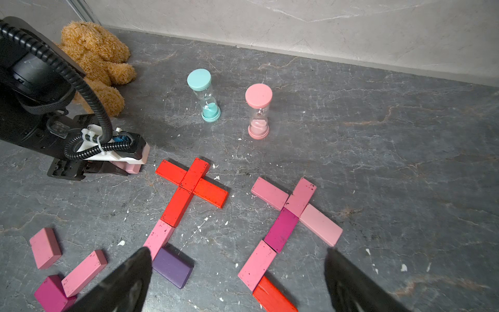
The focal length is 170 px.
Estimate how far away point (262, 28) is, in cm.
46.4
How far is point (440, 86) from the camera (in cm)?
36.8
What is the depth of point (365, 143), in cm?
33.4
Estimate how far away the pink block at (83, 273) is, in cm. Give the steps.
Actual span ≈ 3.3 cm
Opposite edges: (77, 266), (90, 280)
Span in the image = sqrt((90 - 77)^2 + (280 - 266)^2) = 19 px
Distance = focal length * actual span / span in the image = 170 * 3.3 / 19 = 29.5 cm
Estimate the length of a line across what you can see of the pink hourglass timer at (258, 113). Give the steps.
Actual span ≈ 10.6 cm
Opposite edges: (258, 83), (258, 139)
Span in the image = 139 - 83 = 56 px
